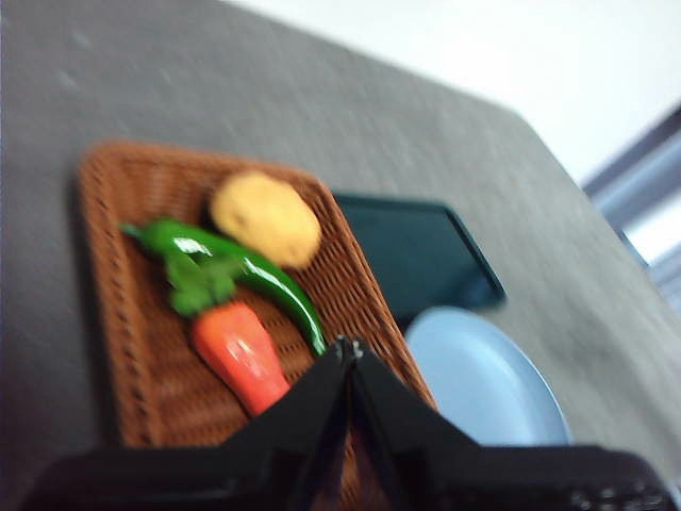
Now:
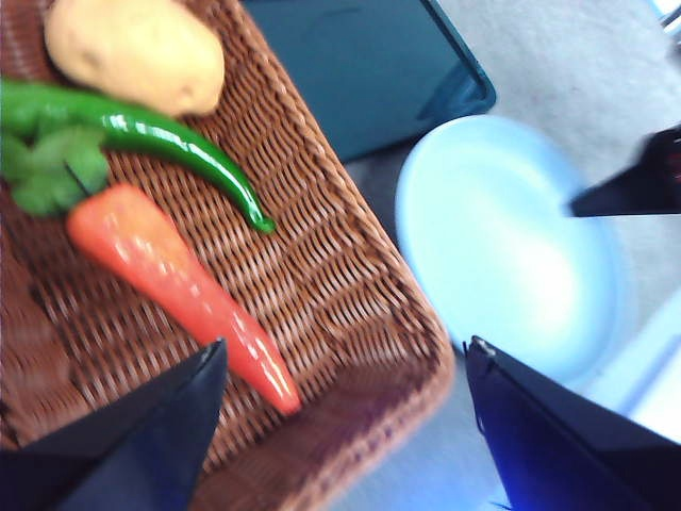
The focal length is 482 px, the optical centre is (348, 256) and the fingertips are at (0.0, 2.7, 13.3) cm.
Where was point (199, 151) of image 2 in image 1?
[291, 293]
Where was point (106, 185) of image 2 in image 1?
[231, 301]
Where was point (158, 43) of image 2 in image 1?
[284, 217]
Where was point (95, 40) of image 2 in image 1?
[246, 210]
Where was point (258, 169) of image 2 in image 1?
[328, 316]
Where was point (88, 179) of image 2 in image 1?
[220, 295]
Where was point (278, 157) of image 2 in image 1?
[345, 308]
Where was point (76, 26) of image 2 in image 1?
[236, 199]
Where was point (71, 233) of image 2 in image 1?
[199, 330]
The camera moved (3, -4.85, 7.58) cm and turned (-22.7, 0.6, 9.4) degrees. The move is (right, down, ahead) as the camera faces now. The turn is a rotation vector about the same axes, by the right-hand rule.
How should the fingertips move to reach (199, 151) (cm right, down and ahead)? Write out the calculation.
Match in image 1: (291, 293)
Lens distortion: small
Without the rotation = (291, 293) rotated by (22.7, -0.6, -9.4) degrees = (274, 107)
Disparity in x = 274 − 199 = 75 px
Pixels from centre = 274 − 348 = -74 px
Depth = (focal length × move right − pixels from centre × move ahead) ÷ disparity = (482 × 3 − (-74) × 7.58) ÷ 75 = (1446 − (-560.92)) ÷ 75 = 2006.92 ÷ 75 = 26.8 cm
Right of the camera = (x − centre x) × depth ÷ focal length = (199 − 348) × 26.8 ÷ 482 = -8.3 cm
Down from the camera = (y − centre y) × depth ÷ focal length = (151 − 256) × 26.8 ÷ 482 = -5.8 cm
From the fingertips = (right, down, depth) − fingertips = (-8.3, -5.8, 26.8) − (0.0, 2.7, 13.3) = (-8.3, -8.5, 13.5) cm
Between the fingers? no
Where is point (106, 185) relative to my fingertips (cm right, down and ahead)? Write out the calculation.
Match in image 1: (231, 301)
Lens distortion: small
Without the rotation = (231, 301) rotated by (22.7, -0.6, -9.4) degrees = (214, 126)
Disparity in x = 214 − 106 = 108 px
Pixels from centre = 214 − 348 = -134 px
Depth = (focal length × move right − pixels from centre × move ahead) ÷ disparity = (482 × 3 − (-134) × 7.58) ÷ 108 = (1446 − (-1015.72)) ÷ 108 = 2461.72 ÷ 108 = 22.8 cm
Right of the camera = (x − centre x) × depth ÷ focal length = (106 − 348) × 22.8 ÷ 482 = -11.4 cm
Down from the camera = (y − centre y) × depth ÷ focal length = (185 − 256) × 22.8 ÷ 482 = -3.4 cm
From the fingertips = (right, down, depth) − fingertips = (-11.4, -3.4, 22.8) − (0.0, 2.7, 13.3) = (-11.4, -6.1, 9.5) cm
Between the fingers? no
